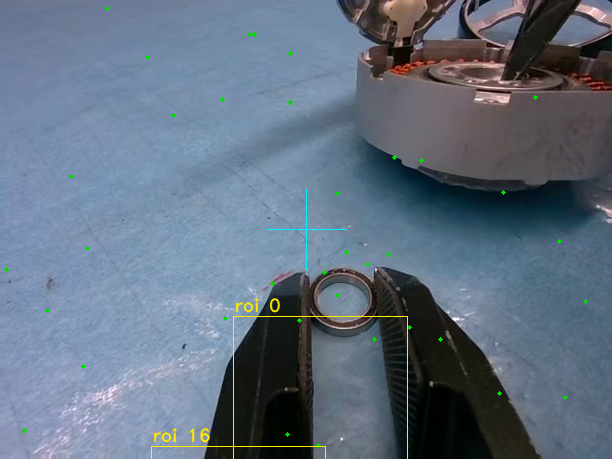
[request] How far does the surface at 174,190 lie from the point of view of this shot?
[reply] 15 cm
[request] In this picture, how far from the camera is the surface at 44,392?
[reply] 9 cm
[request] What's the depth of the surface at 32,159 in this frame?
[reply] 16 cm
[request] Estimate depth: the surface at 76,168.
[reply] 16 cm
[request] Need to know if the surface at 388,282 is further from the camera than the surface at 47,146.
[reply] no
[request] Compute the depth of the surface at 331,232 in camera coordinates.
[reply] 13 cm
